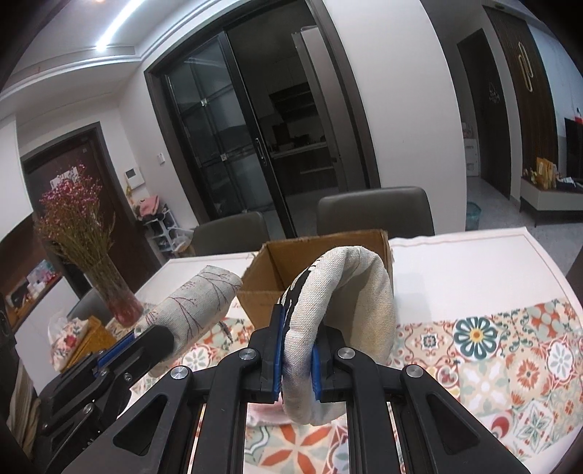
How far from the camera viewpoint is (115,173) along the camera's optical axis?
1.539 metres

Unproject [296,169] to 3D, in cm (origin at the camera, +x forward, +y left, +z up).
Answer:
(335.8, -2.7, 128.0)

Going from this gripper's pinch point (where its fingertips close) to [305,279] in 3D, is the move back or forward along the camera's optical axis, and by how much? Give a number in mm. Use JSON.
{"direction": "back", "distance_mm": 34}

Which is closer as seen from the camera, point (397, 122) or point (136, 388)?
point (136, 388)

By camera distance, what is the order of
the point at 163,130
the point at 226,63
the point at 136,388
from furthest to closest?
1. the point at 163,130
2. the point at 226,63
3. the point at 136,388

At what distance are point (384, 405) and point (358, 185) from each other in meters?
1.623

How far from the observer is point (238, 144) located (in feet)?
4.986

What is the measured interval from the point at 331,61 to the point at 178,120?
4.267 ft

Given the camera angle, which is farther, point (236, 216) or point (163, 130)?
point (163, 130)

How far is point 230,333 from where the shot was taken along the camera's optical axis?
0.463 metres

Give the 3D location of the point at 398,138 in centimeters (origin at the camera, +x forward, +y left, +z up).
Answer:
(108.7, -59.8, 65.4)

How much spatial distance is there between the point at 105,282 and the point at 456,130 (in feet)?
5.876

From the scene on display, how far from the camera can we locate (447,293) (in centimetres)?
37.2

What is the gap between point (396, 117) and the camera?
3.342 ft

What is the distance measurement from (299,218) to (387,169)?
1.699 m

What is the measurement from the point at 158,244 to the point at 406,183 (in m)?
2.213

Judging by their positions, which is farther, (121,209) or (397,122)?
(121,209)

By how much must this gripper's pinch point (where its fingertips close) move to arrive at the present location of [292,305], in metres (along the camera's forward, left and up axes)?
(-0.029, 0.002, 0.012)

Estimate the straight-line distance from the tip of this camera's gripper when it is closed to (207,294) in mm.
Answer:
60

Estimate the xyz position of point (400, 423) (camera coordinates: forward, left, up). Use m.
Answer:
(0.051, -0.035, -0.056)

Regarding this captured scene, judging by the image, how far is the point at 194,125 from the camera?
1.509 m

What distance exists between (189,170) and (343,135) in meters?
1.323

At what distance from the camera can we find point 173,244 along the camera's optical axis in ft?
6.223

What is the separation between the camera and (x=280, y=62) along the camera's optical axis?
8.345 feet

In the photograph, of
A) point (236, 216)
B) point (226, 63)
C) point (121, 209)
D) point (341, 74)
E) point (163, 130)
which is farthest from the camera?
point (121, 209)

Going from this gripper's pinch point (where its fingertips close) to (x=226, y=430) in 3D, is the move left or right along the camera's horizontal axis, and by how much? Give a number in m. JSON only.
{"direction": "left", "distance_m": 0.019}

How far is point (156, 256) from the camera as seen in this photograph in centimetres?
202.7
